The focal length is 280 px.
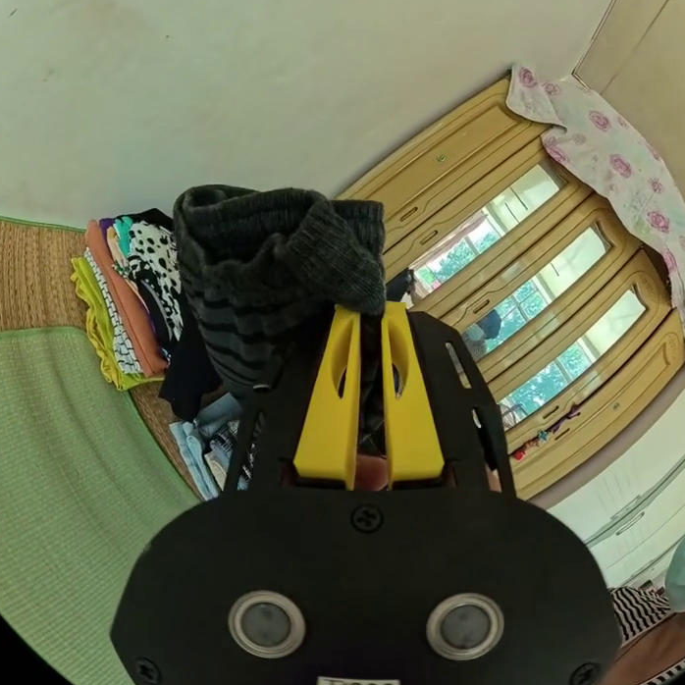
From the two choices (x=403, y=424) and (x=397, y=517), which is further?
(x=403, y=424)

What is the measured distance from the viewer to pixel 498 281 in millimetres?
1456

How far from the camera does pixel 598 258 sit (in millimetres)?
1216

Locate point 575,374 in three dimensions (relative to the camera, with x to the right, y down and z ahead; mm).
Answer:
(1615, 270, 1485)

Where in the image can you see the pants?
(275, 263)

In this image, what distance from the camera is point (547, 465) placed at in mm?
1672

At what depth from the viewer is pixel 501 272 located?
143.4 centimetres

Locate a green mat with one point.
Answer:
[20, 469]

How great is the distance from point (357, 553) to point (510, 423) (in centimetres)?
209.3

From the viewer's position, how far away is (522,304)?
1.48 m

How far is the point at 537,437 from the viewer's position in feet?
5.41

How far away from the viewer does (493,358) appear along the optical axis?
162.6 centimetres

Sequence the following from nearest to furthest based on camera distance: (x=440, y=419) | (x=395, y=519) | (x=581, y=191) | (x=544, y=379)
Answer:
(x=395, y=519) → (x=440, y=419) → (x=581, y=191) → (x=544, y=379)

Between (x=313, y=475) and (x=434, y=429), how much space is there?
0.114ft

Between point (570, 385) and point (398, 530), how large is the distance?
216.6 cm

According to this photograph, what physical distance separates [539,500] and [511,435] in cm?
92.8

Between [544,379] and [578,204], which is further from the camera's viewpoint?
[544,379]

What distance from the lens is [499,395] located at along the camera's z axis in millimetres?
1679

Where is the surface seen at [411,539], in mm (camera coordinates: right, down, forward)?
(13, 40, 47)
